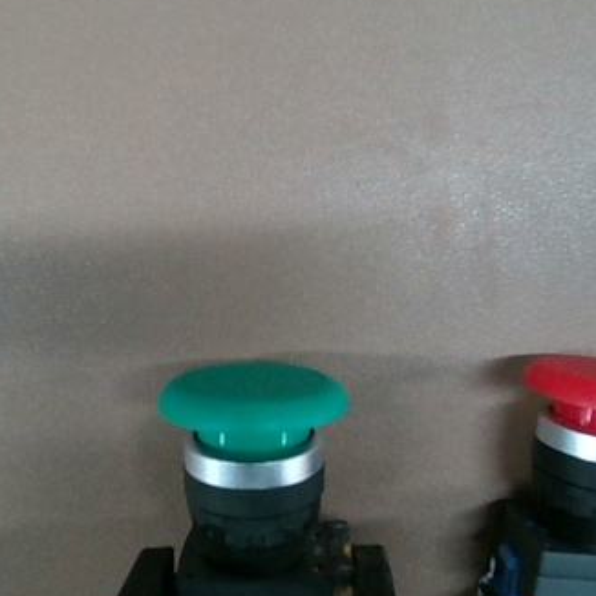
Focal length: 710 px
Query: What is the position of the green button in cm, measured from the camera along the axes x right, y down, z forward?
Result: [-1.1, 1.7, 14.1]
